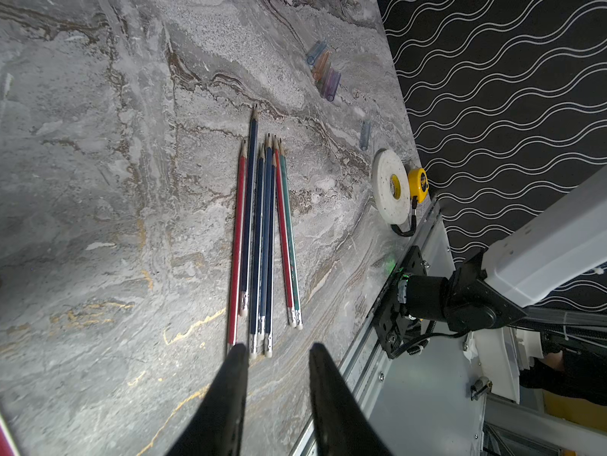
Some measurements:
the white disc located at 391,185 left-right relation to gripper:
right
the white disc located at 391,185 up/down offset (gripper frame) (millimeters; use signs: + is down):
69
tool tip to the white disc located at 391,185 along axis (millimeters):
358
